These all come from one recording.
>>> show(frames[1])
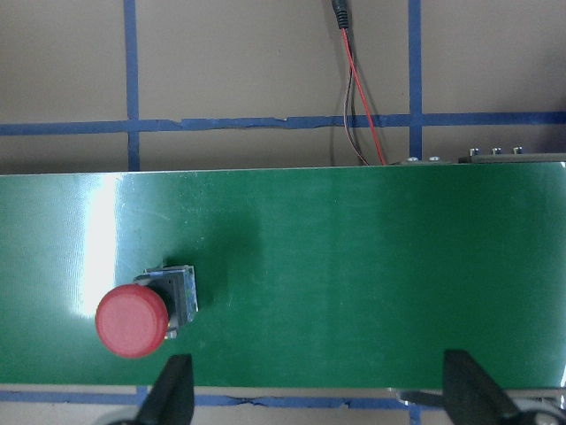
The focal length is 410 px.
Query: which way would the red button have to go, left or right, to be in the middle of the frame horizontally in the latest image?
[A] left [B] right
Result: B
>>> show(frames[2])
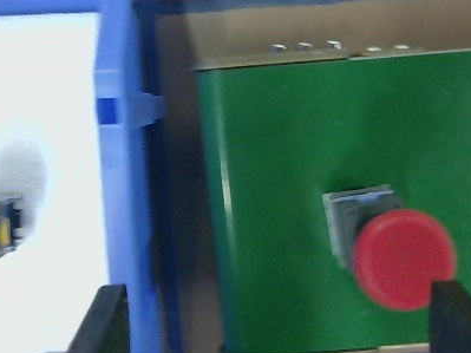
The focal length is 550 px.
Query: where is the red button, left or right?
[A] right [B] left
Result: A
